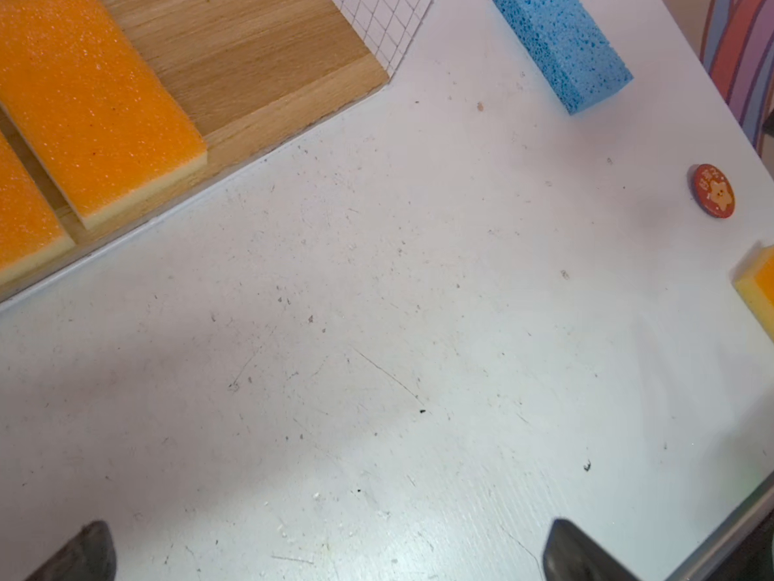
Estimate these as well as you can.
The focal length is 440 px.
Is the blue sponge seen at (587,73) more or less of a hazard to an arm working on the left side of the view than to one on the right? less
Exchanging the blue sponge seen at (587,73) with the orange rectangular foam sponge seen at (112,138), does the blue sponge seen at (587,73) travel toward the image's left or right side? left
